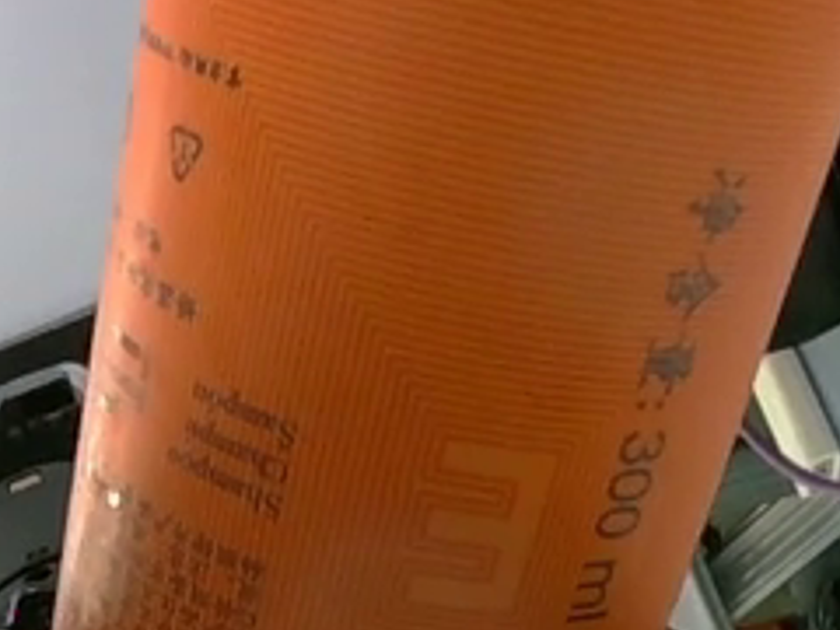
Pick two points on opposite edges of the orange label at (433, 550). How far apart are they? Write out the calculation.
Actual size ≈ 5.1 cm
Opposite edges: (82, 474), (674, 603)
Size in the image = √((674 - 82)² + (603 - 474)²) = 606 px
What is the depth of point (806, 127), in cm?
9.7
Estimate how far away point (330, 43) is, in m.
0.092
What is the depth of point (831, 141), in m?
0.102
